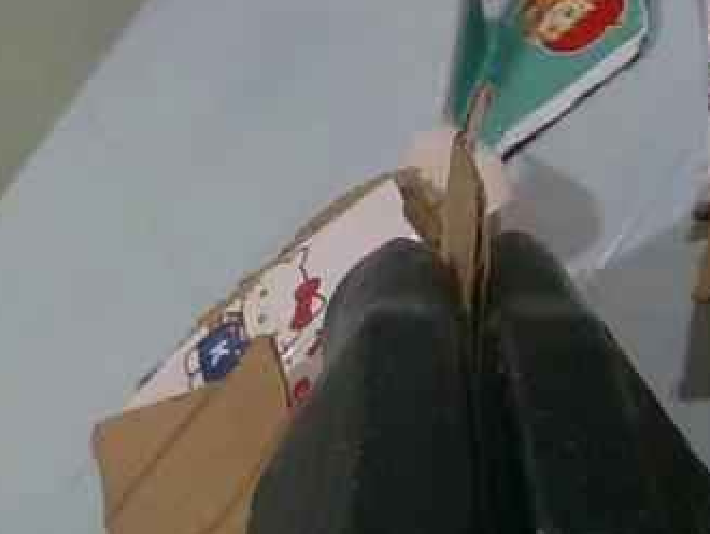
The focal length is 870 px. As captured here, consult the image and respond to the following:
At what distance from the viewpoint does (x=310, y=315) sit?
167 mm

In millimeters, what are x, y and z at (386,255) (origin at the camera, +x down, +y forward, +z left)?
(-1, 100, -4)

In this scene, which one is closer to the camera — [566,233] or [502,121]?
[566,233]

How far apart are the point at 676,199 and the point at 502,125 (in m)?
0.06

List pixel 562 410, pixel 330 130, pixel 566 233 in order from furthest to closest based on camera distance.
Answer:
1. pixel 330 130
2. pixel 566 233
3. pixel 562 410

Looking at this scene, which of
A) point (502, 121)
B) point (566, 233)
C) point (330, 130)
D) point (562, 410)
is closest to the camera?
point (562, 410)

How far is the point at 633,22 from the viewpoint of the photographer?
19.8 centimetres

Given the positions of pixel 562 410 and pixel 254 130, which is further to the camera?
pixel 254 130

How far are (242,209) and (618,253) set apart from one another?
0.502 feet

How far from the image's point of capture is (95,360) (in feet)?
0.92

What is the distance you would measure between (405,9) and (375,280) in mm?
239

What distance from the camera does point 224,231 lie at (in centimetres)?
27.9

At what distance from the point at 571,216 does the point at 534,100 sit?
1.79 inches

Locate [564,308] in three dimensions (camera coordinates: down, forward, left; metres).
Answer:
(0.004, 0.080, -0.019)

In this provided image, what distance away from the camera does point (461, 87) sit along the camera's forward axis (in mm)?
221

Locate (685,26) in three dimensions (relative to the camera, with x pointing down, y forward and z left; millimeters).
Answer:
(-53, 186, -73)

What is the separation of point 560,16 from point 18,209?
429mm

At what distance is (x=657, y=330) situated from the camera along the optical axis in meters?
0.14

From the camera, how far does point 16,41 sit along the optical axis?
2.908 feet

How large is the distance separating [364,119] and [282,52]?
0.12 metres

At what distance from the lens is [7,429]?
0.951ft

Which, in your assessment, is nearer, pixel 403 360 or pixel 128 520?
pixel 403 360

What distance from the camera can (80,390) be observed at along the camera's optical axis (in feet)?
0.89
